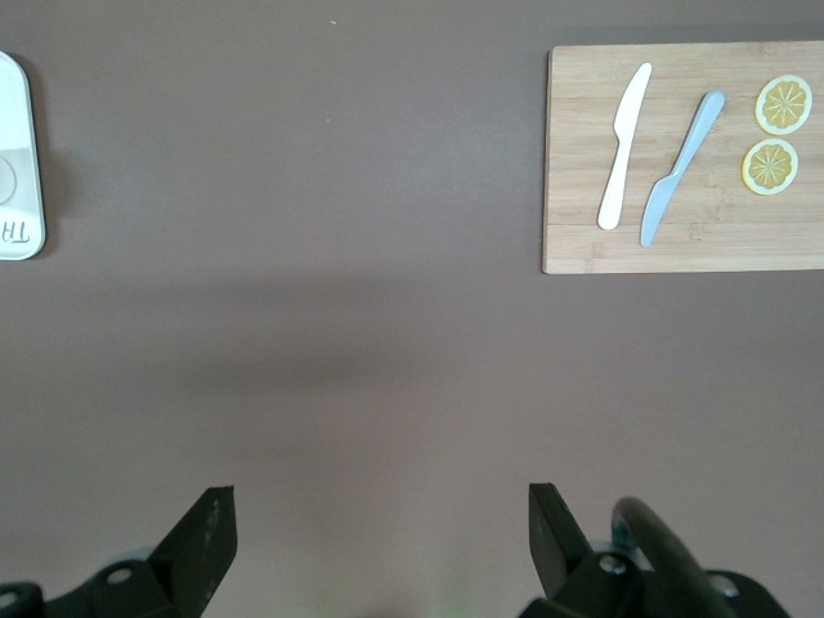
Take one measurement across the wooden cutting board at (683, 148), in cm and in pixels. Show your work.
True size: about 23.9 cm
Edges: (683, 44), (683, 271)
Size in the image = 271 - 44 = 227 px
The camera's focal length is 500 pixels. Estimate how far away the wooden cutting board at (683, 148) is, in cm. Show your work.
Depth = focal length * true size / size in the image = 500 * 23.9 / 227 = 52.6 cm
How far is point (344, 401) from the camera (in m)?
0.60
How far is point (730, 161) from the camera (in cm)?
53.7
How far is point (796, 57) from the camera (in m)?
0.52
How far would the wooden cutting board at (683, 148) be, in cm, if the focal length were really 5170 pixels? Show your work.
Depth = focal length * true size / size in the image = 5170 * 23.9 / 227 = 544.3 cm
